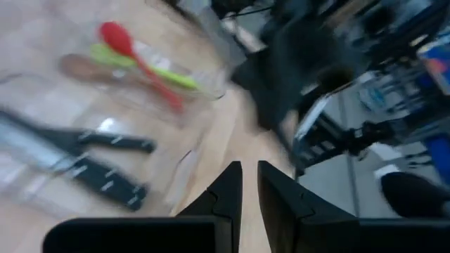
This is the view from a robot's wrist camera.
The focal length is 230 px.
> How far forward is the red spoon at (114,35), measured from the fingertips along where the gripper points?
Approximately 12.5 inches.
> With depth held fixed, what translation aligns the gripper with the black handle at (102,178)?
Left by 6.5 inches and down by 3.9 inches.
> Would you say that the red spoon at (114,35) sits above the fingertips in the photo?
Yes.
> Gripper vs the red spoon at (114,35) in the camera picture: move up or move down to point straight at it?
Up.
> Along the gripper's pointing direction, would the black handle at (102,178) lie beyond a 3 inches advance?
Yes.
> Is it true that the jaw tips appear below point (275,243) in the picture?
No.
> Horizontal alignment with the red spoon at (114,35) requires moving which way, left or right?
Left.
